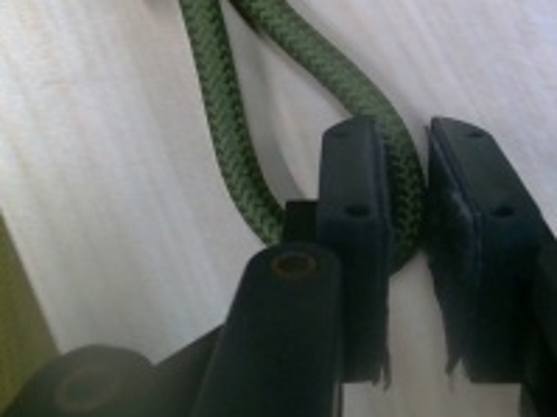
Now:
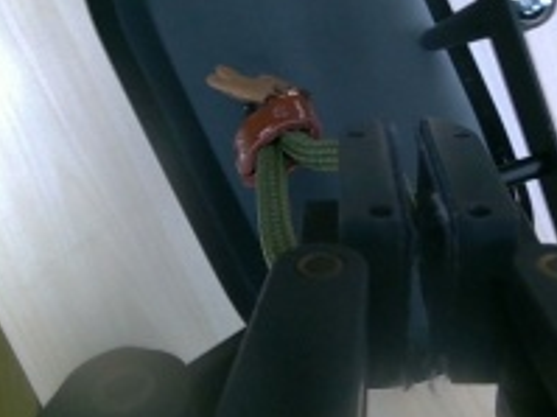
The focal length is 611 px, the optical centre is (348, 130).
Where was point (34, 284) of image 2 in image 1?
[102, 74]
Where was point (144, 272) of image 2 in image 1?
[411, 25]
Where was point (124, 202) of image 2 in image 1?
out of view
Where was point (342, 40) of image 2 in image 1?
out of view
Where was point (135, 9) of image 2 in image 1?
out of view
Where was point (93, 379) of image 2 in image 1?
on the gripper
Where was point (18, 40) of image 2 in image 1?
out of view
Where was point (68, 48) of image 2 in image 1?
out of view
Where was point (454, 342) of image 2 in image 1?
on the gripper
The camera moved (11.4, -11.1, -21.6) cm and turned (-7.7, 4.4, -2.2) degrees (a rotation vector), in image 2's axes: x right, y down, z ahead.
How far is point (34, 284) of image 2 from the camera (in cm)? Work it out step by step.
Same point in image 1: (102, 74)
Lens distortion: small
With the camera's turn undone = (102, 74) rotated by (7.7, -4.4, 2.2) degrees = (43, -25)
Disparity in y = -25 - 284 = -309 px
Pixels from centre = -25 - 130 = -155 px
Depth = (focal length * move down - pixels from centre * move ahead) / disparity = (611 * (-11.1) - (-155) * (-21.6)) / (-309) = (-6782.1 - 3348) / (-309) = -10130.1 / (-309) = 32.8 cm
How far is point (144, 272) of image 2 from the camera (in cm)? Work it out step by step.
Same point in image 1: (411, 25)
Lens distortion: small
With the camera's turn undone = (411, 25) rotated by (7.7, -4.4, 2.2) degrees = (371, -60)
Disparity in y = -60 - 272 = -332 px
Pixels from centre = -60 - 130 = -190 px
Depth = (focal length * move down - pixels from centre * move ahead) / disparity = (611 * (-11.1) - (-190) * (-21.6)) / (-332) = (-6782.1 - 4104) / (-332) = -10886.1 / (-332) = 32.8 cm
